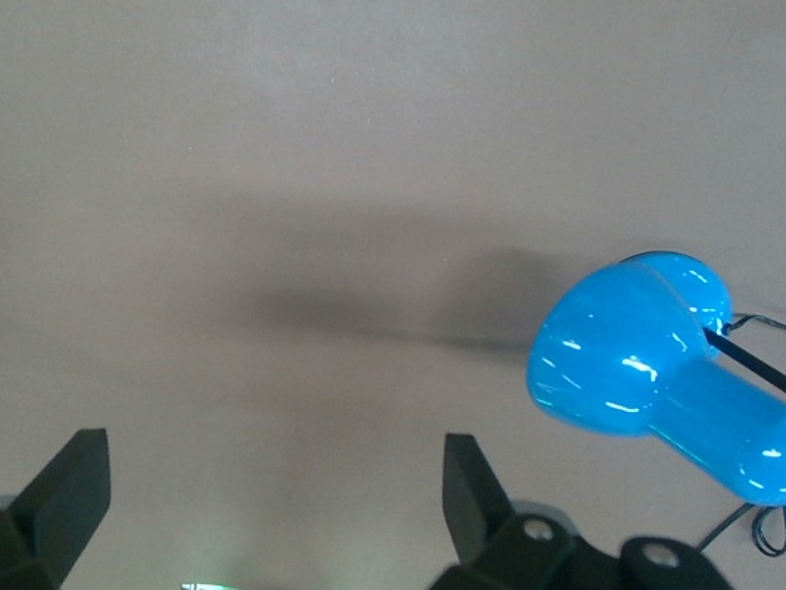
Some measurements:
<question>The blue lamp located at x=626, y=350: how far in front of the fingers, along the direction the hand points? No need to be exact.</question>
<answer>Estimated 15 centimeters.</answer>
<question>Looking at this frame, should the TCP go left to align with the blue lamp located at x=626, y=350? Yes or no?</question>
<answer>No.</answer>
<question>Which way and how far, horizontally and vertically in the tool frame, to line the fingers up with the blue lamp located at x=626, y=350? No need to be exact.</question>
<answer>It's 18 centimeters to the right and 2 centimeters down.</answer>
